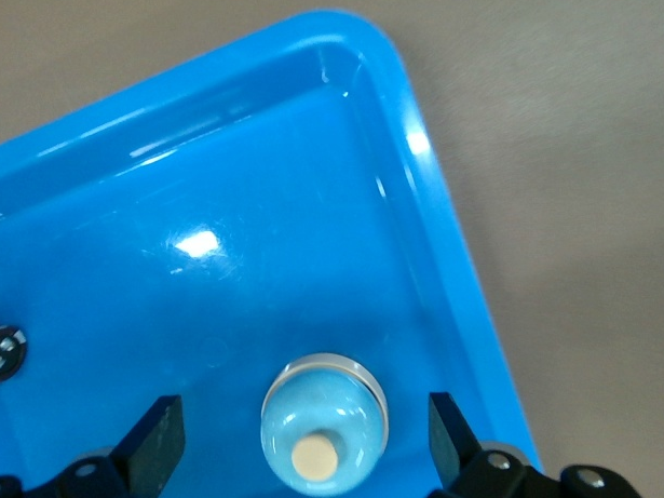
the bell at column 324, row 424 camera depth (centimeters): 17.7
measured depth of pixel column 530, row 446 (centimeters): 17.5
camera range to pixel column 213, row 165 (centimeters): 21.2
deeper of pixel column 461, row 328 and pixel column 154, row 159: pixel column 154, row 159
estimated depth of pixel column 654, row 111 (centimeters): 19.0
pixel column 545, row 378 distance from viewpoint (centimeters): 20.4
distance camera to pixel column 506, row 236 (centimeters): 20.1
